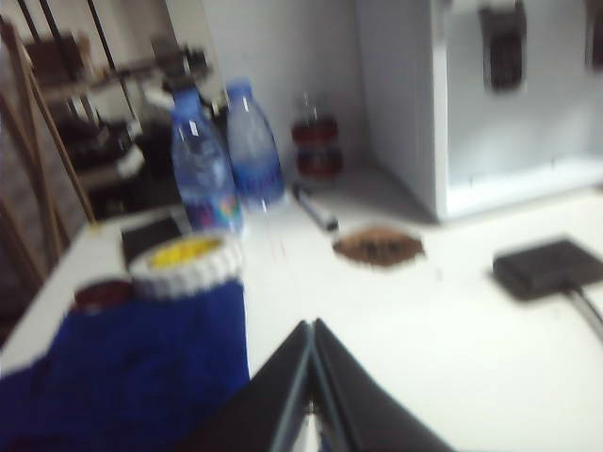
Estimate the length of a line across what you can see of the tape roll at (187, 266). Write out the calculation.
Real size ≈ 10.9 cm
Edges: (133, 281), (241, 250)
Size in the image = √((241 - 133)² + (281 - 250)²) = 112 px
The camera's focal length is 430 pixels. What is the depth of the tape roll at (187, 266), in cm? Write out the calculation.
Depth = focal length × real size / size in the image = 430 × 10.9 / 112 = 41.8 cm
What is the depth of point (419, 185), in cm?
51.0
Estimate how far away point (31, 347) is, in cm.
41.1
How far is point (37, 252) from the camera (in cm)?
182.4
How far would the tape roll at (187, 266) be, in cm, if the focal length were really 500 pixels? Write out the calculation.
Depth = focal length × real size / size in the image = 500 × 10.9 / 112 = 48.7 cm
